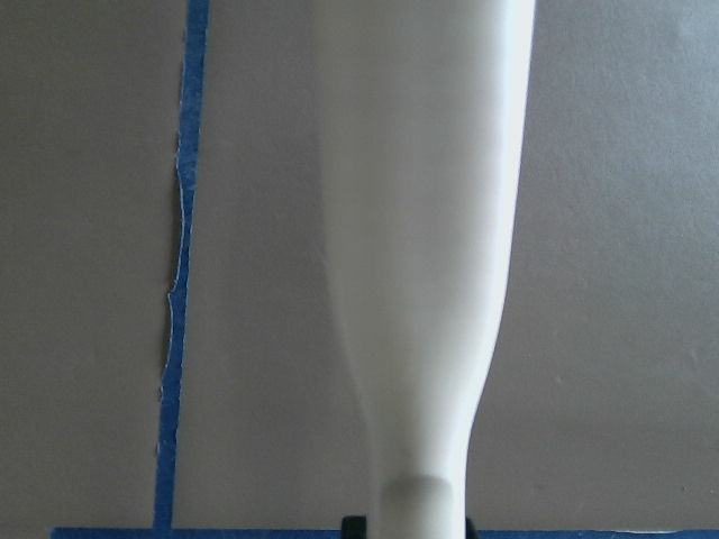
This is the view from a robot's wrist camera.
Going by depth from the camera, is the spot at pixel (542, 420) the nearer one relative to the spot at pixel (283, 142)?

nope

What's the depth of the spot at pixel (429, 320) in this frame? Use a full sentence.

The image puts the spot at pixel (429, 320) at a depth of 0.133 metres.

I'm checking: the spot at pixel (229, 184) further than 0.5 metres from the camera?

nope

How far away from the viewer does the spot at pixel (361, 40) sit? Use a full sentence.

Judging by eye, the spot at pixel (361, 40) is 0.143 metres from the camera.

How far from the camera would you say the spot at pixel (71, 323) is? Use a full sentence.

Judging by eye, the spot at pixel (71, 323) is 0.266 metres from the camera.

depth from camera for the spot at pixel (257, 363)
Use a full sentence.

The spot at pixel (257, 363) appears at a camera distance of 0.284 metres.

